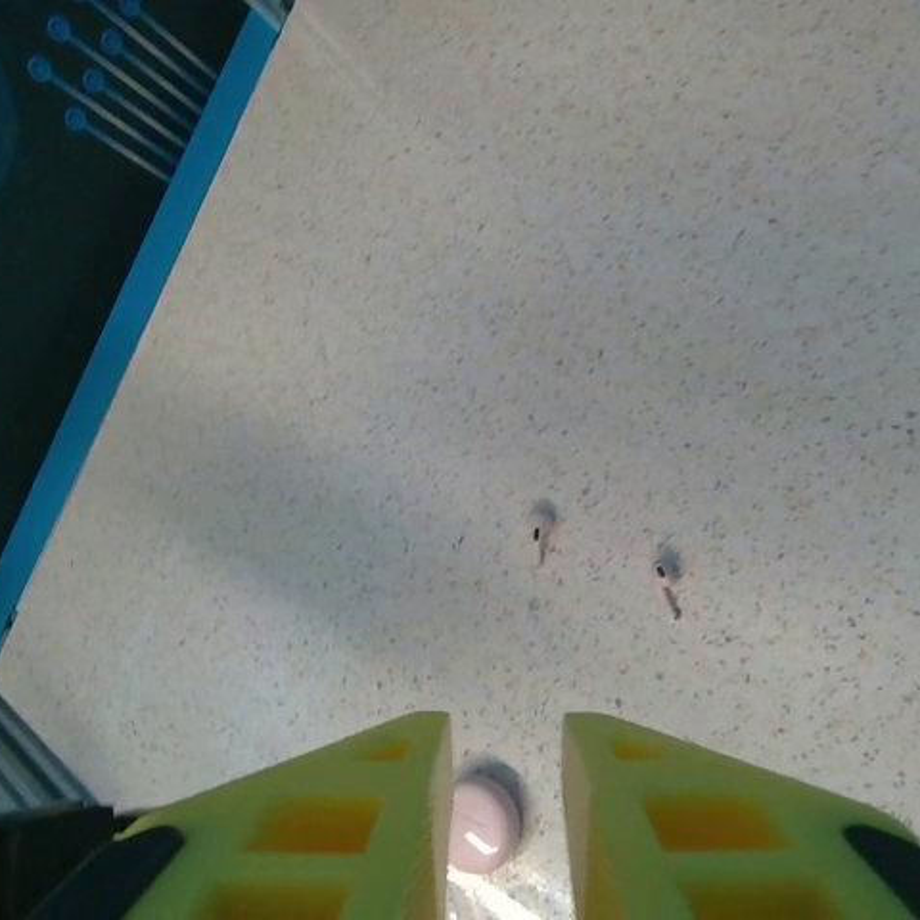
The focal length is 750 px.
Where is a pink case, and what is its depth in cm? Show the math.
Position in the image: (487, 830)
Endpoints: (482, 873), (489, 781)
Apparent span = √((489 - 482)² + (873 - 781)²) = 92 px
Physical span ≈ 5.1 cm
Distance from the camera = focal length · physical span / apparent span = 750 · 5.1 / 92 = 41.6 cm
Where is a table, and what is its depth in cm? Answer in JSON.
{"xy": [742, 288], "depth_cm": 42.0}
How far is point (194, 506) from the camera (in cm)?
58.6
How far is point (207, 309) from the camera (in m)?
0.636
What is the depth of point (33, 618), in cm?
64.9
